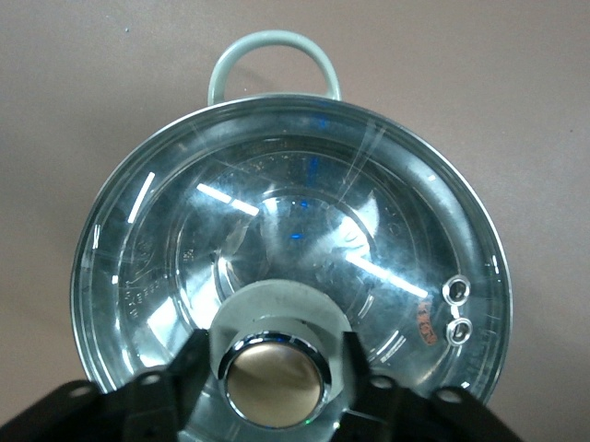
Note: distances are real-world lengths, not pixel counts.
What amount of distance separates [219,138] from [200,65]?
6.03 inches

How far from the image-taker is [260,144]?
19.0 cm

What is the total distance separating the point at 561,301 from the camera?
12.60 inches

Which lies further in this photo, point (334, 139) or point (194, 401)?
point (334, 139)

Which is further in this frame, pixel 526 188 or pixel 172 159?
pixel 526 188

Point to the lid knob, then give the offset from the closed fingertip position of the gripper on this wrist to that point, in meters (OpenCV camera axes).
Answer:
[277, 372], offset (0.002, -0.003, -0.022)

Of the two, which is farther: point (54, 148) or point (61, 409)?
point (54, 148)

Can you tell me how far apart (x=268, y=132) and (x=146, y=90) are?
183mm

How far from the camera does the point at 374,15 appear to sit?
28.6 cm

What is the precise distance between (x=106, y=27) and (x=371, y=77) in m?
0.227

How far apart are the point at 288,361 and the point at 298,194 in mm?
96

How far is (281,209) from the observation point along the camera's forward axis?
8.14 inches

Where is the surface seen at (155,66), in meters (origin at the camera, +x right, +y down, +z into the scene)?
(-0.122, -0.135, 0.303)

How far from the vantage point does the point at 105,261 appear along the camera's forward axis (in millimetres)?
198

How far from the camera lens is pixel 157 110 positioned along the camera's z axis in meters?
0.310

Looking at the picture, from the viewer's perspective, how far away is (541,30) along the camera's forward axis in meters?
0.281

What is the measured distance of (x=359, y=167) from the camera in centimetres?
19.0

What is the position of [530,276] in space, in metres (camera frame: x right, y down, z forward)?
(0.208, 0.046, 0.317)
